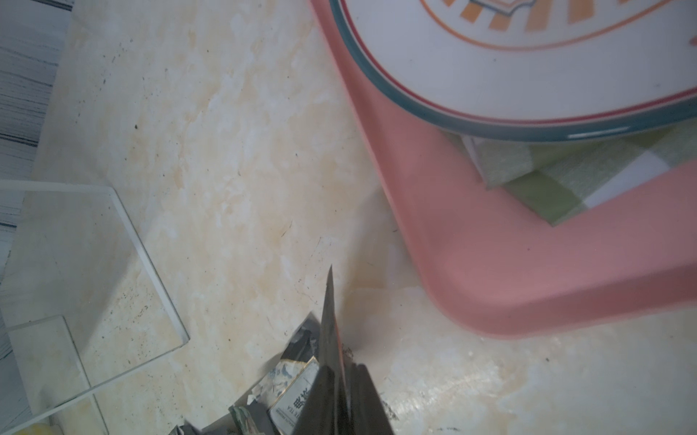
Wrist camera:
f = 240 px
After exchanging the two side halves of this picture, would the left half contain the part of the patterned plate seen at (509,70)?

Yes

To tow the pink tray seen at (516,277) further from the centre of the photo, which side of it should the rope be tied to, right or left?

Right

